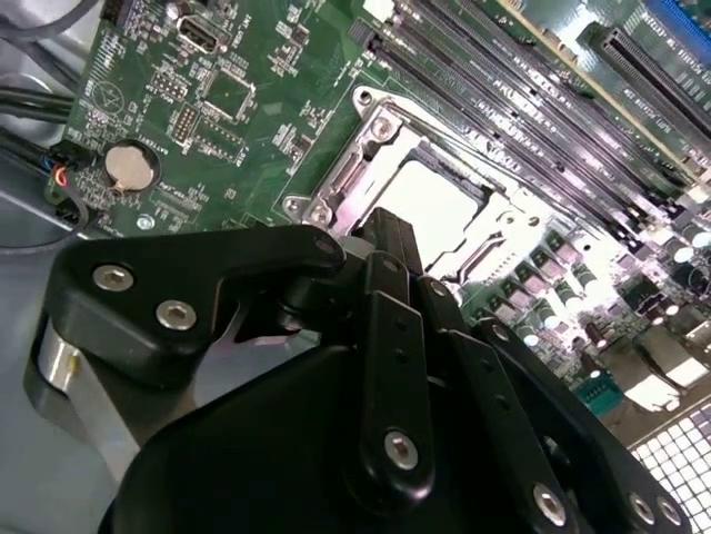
### Depth estimate for point (180,355), please. Measure in centimetres. Roughly is fine.
Close to 7 cm.

### Depth check: which is nearer the camera, the cpu @ (439,205) or point (101,285)?
The nearer one is point (101,285).

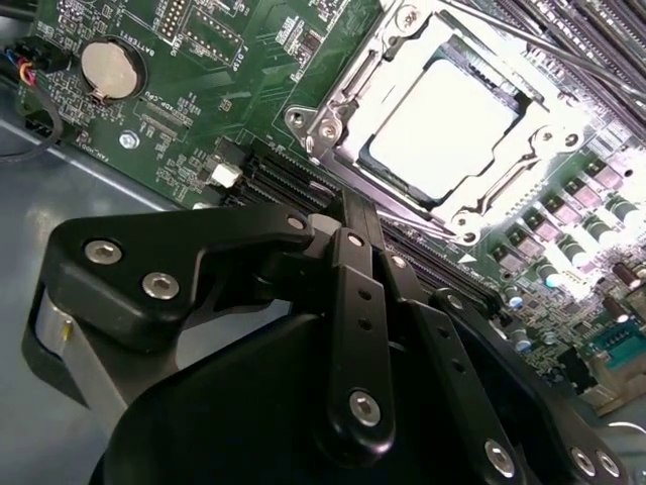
### Depth estimate for the socket @ (333,121), please. Measure in centimetres. Roughly is fine.
Close to 15 cm.

### Depth check: which is nearer the camera, point (584,234) or point (65,271)?
The nearer one is point (65,271).

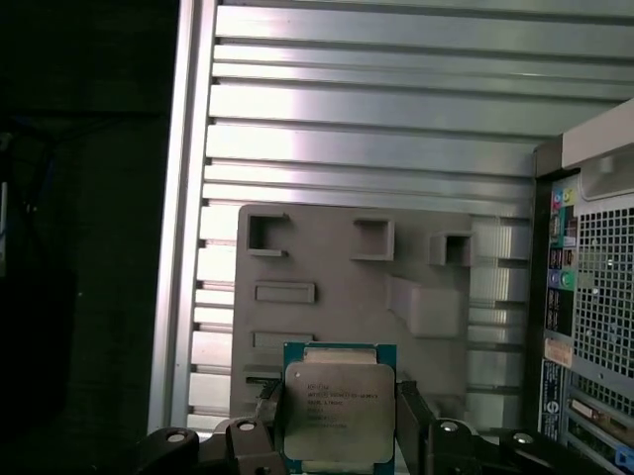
### Depth estimate for the cpu @ (339,410), please. Measure in centimetres. Roughly is fine.
Close to 15 cm.

